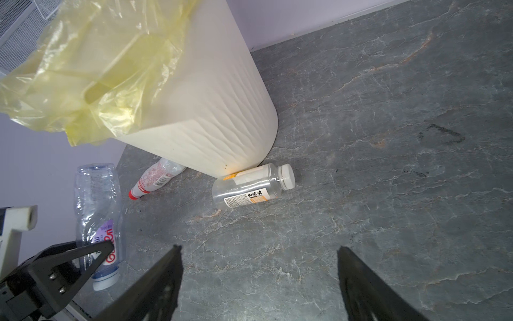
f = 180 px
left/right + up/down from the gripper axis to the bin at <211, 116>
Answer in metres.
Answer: Aligning the claw with the bin at <211, 116> in the gripper frame takes 0.057 m left and 0.025 m up.
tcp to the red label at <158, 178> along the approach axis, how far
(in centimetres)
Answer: About 30.6 cm.
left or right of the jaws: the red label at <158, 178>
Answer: For the red label at <158, 178>, it's left.
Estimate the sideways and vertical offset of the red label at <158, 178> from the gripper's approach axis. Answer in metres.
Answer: The gripper should go 0.240 m left and 0.157 m down.
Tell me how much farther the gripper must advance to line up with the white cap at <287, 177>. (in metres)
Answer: 0.181 m.
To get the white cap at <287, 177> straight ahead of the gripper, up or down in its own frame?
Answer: To aim directly at the white cap at <287, 177>, the end effector must shift, in its own frame, down.
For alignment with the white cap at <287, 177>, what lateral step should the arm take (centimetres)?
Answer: From here, 4.9 cm right.
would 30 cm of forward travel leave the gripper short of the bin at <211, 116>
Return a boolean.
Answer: false
